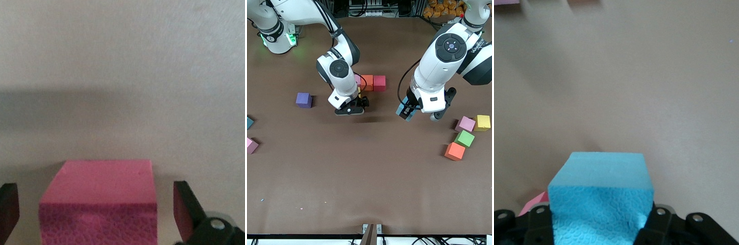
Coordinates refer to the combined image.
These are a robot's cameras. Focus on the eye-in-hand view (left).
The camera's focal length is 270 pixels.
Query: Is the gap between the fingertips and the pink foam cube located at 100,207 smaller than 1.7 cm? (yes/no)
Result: No
